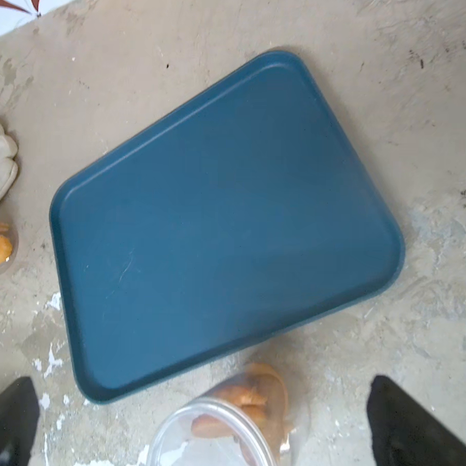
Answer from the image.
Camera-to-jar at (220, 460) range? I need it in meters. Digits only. 0.163
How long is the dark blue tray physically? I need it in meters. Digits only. 0.310
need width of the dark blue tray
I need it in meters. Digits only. 0.220
